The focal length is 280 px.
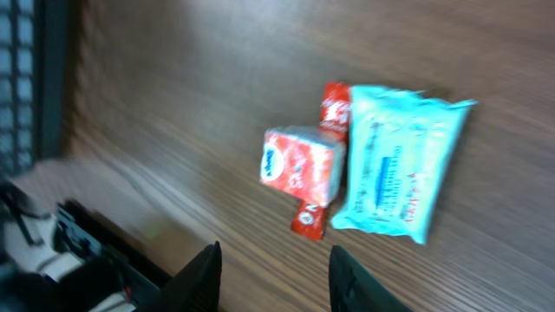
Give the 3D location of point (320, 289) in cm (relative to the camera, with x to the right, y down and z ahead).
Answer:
(5.0, 14.6, 30.6)

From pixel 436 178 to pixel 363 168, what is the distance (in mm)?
53

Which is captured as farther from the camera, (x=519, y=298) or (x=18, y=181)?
(x=18, y=181)

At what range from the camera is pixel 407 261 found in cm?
26.1

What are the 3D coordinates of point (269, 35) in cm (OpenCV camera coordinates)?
(-0.5, -11.3, 26.3)

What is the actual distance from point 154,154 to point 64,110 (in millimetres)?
178

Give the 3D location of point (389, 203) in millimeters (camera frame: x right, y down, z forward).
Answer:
(93, 39, 227)

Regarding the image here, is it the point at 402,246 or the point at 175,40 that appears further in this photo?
the point at 175,40

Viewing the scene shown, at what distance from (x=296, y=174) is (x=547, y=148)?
0.186 metres

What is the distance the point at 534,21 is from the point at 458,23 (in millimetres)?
44

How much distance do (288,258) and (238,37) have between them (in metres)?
0.240

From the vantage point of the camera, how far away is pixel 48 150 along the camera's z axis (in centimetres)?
42.1

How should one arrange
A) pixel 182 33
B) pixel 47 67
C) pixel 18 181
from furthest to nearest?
pixel 18 181
pixel 47 67
pixel 182 33

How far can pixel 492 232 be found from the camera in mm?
227

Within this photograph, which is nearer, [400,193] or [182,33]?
[400,193]

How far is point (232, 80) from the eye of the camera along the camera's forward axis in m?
0.290

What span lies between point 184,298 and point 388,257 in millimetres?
253

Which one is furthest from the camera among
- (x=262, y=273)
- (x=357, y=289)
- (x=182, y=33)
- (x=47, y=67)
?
(x=47, y=67)

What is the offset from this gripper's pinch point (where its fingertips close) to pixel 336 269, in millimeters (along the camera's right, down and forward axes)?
(19, -1, -12)

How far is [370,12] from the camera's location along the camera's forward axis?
0.741 ft

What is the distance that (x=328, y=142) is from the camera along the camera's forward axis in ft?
0.778

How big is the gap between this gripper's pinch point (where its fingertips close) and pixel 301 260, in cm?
22.9

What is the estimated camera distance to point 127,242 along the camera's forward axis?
427 millimetres

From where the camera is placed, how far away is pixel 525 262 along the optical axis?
0.733 ft

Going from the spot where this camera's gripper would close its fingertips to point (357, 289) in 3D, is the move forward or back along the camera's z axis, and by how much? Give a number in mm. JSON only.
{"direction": "back", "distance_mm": 30}

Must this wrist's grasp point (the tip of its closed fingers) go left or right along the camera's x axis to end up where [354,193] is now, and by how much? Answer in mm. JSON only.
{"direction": "right", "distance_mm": 67}

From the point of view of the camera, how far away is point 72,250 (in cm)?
44.7
